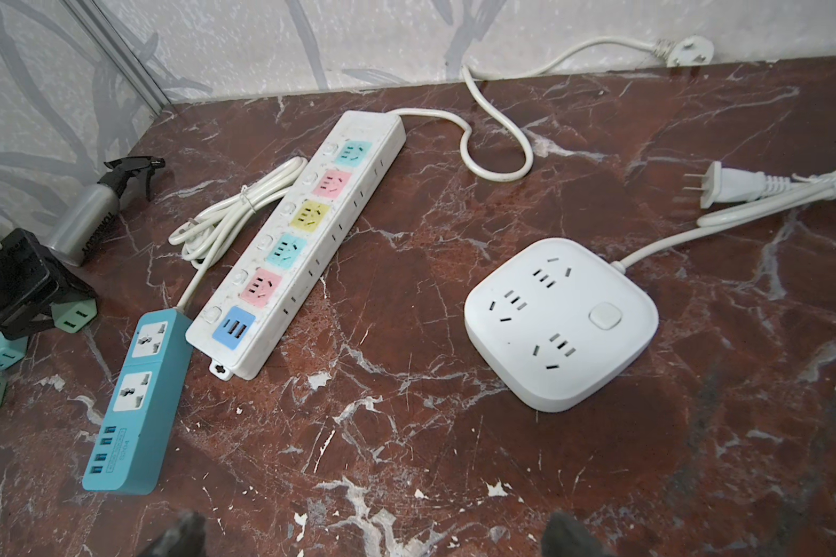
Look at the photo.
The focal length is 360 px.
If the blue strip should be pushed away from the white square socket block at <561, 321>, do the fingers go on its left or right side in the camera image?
Right

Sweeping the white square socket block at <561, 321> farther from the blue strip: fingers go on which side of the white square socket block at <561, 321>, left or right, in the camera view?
Left

